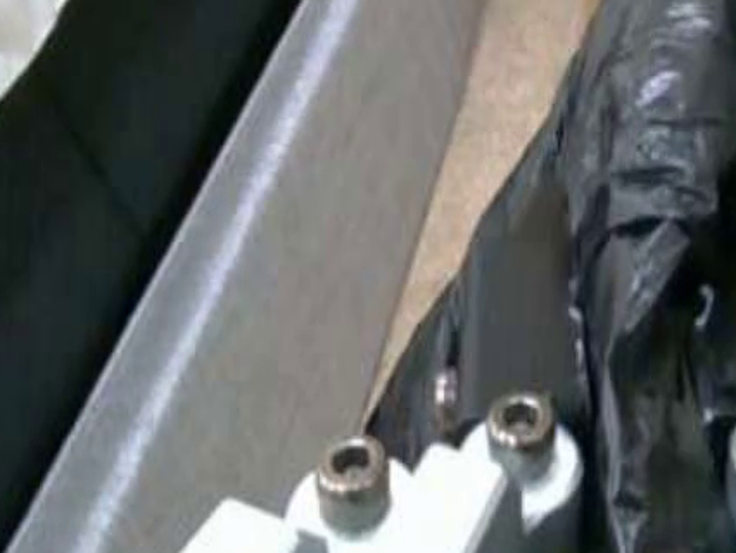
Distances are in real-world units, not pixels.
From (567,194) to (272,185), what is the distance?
1.509 ft

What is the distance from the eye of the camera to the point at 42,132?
478 mm

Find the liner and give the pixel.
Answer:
(657, 503)

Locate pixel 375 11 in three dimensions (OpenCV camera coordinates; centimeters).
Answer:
(0.8, -16.5, 70.0)

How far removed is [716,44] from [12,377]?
417mm

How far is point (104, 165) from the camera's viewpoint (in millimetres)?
514

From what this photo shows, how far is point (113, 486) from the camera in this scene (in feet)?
1.500

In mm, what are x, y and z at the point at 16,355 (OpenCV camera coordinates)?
(-172, 28, 459)

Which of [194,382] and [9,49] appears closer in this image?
[9,49]

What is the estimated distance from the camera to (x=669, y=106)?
0.348 ft

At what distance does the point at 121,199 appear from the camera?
0.524m

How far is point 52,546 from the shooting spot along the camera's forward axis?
0.444 m

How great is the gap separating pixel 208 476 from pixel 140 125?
165 mm

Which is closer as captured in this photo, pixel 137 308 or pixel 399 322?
pixel 137 308

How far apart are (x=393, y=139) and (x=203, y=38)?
18.2cm

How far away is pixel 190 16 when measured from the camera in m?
0.583

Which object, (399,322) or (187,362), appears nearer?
(187,362)

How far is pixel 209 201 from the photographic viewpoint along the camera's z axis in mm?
560
